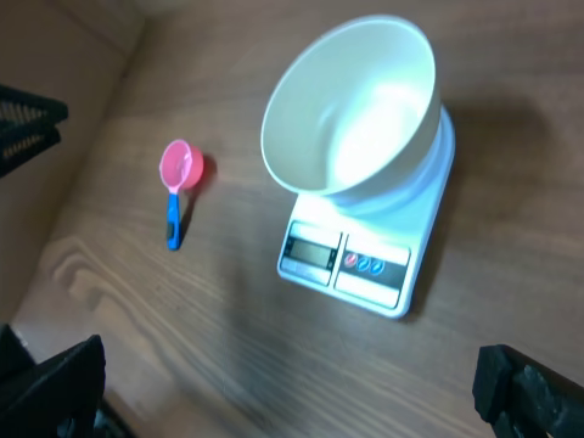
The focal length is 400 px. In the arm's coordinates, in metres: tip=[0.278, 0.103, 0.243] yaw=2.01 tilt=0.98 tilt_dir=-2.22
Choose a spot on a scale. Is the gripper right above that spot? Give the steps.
Scale: pixel (355, 243)
Spot straight below the gripper: (498, 377)
Gap right in the image ~ -0.101 m
Gap up in the image ~ 0.119 m
Image right, in the arm's axes = (cos(yaw), sin(yaw)) = (cos(2.01), sin(2.01)) = (-0.425, 0.905)
Image up, in the arm's axes = (-sin(yaw), cos(yaw)) = (-0.905, -0.425)
Move = gap right * image right + gap up * image up = -0.101 * (-0.425, 0.905) + 0.119 * (-0.905, -0.425) = (-0.065, -0.142) m
Target = tip + move = (0.278, 0.103) + (-0.065, -0.142) = (0.213, -0.039) m
Length of the move = sqrt((-0.065)**2 + (-0.142)**2) = 0.156 m
Lined up (within 0.02 m)? 0.156 >= 0.02, so no
